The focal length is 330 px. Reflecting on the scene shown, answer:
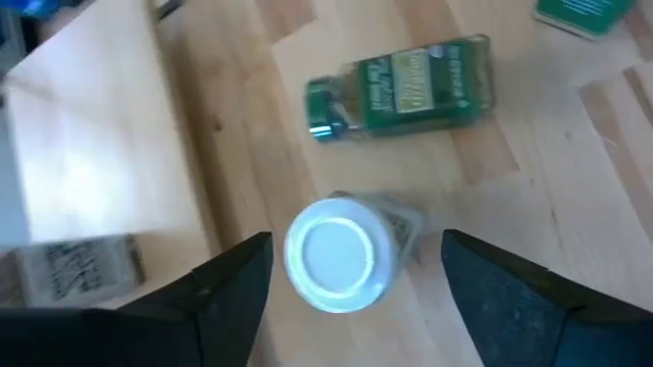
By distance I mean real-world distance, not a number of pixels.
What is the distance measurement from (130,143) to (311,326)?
20.3cm

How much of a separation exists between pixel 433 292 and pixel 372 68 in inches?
5.76

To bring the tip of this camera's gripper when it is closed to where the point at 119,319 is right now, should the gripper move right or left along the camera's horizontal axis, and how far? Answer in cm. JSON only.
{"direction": "left", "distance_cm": 3.4}

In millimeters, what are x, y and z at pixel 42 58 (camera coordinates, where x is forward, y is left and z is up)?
(309, 271, 121)

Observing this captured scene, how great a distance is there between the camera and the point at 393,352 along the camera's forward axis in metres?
0.224

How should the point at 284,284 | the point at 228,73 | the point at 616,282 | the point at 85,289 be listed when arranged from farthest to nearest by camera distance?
the point at 228,73 > the point at 284,284 > the point at 85,289 > the point at 616,282

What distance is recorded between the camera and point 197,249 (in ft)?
0.768

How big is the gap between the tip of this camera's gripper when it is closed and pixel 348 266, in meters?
0.021

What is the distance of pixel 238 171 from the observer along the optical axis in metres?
0.277

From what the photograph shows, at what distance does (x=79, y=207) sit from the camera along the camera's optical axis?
0.282 meters

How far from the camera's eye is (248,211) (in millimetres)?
271

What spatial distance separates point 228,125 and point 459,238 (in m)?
0.233

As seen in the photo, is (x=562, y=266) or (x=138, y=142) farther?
(x=138, y=142)

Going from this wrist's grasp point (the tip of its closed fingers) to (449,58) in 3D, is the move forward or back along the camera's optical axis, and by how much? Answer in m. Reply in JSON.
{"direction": "forward", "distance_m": 0.067}

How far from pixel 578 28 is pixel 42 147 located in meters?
0.429

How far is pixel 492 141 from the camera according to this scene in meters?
0.207

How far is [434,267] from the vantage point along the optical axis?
0.710 ft

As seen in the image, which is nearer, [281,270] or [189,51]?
[281,270]

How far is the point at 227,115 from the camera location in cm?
28.3

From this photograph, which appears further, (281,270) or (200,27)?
(200,27)

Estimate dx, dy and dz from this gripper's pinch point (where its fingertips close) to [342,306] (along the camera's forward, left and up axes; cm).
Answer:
(1.8, 0.5, -2.8)

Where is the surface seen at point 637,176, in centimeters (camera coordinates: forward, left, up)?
(17.9, -16.9, 0.5)

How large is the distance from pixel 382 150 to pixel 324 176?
4.7 centimetres

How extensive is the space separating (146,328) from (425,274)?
0.201 metres

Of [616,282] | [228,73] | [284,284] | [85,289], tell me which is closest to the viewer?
[616,282]

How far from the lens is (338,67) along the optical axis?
0.808 feet

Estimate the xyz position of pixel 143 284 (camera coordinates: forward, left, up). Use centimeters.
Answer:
(25.0, 14.1, -7.5)
